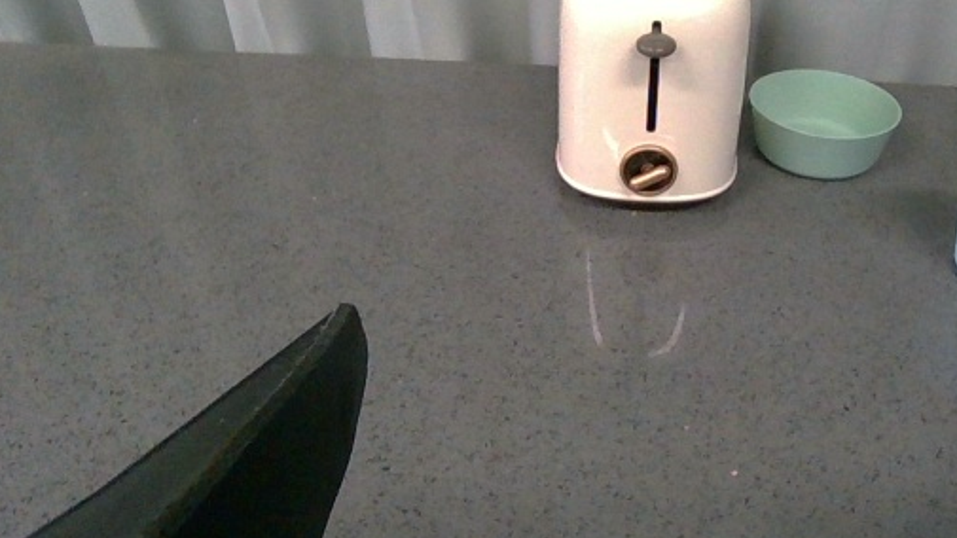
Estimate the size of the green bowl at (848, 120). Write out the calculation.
Real size ≈ 11.4 cm
Edge pixels: (755, 125), (897, 125)
Size in the image = 897 − 755 = 142 px
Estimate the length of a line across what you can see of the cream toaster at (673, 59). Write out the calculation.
Real size ≈ 12.4 cm
Edge pixels: (559, 56), (744, 61)
Size in the image = √((744 − 559)² + (61 − 56)²) = 185 px
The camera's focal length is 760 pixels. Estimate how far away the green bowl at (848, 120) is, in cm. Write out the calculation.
Distance = focal length × real size / size in the image = 760 × 11.4 / 142 = 61.0 cm
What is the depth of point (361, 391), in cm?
10.1
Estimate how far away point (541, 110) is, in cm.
69.9
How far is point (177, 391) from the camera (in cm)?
40.6
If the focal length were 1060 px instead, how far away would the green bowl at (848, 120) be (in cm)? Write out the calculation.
Distance = focal length × real size / size in the image = 1060 × 11.4 / 142 = 85.1 cm
